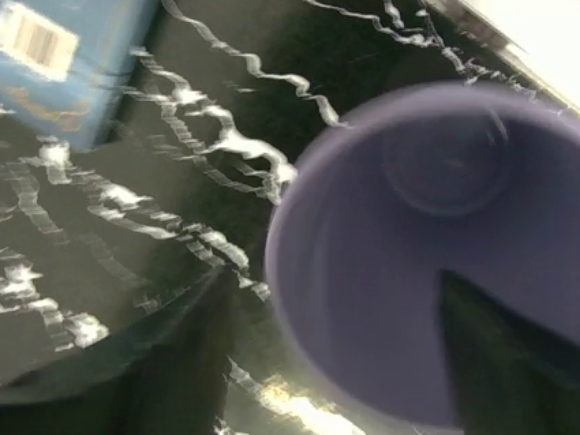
farther target (the spot at (201, 378), the spot at (401, 56)): spot at (401, 56)
real distance the spot at (17, 176) to the spot at (139, 18) (cm): 12
the spot at (246, 389) camera range (cm): 31
the spot at (476, 86) distance from lens (cm): 22
depth to the spot at (17, 176) (cm): 30
